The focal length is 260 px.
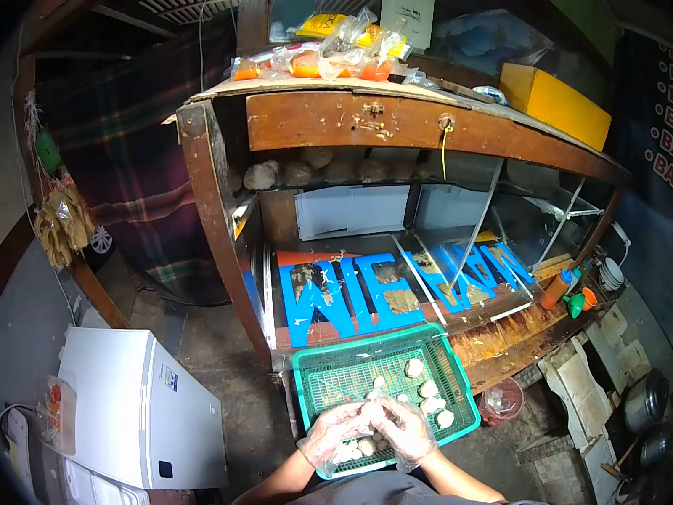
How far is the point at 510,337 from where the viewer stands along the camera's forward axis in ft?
2.304

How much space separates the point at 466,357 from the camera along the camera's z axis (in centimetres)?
66.1

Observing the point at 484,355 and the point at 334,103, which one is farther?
the point at 484,355

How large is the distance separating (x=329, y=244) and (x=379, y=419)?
1.778ft

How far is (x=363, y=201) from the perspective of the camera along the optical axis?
0.818 m

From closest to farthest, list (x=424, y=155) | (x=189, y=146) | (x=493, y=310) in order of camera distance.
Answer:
(x=189, y=146)
(x=493, y=310)
(x=424, y=155)

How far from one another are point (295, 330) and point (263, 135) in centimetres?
44.1

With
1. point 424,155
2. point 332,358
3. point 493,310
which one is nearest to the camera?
point 332,358

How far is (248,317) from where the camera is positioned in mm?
429

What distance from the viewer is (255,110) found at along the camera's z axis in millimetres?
240

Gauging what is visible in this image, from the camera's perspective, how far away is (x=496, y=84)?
551 millimetres

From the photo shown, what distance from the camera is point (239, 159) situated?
1.857ft

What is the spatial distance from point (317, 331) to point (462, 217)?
675 mm

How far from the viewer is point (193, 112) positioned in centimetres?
20.1

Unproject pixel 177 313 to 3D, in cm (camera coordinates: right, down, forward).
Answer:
(-122.5, 47.0, 168.3)

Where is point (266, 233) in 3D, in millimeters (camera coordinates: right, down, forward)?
(-221, -59, 794)

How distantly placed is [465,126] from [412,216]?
58.8cm

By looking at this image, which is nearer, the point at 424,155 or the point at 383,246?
the point at 424,155

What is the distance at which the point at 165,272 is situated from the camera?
89.6 centimetres

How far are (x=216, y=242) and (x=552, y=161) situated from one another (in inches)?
24.13

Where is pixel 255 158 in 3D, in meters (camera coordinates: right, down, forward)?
(-0.208, -0.239, 0.608)

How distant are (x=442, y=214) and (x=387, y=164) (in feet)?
1.061

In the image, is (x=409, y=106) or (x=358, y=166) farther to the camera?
(x=358, y=166)
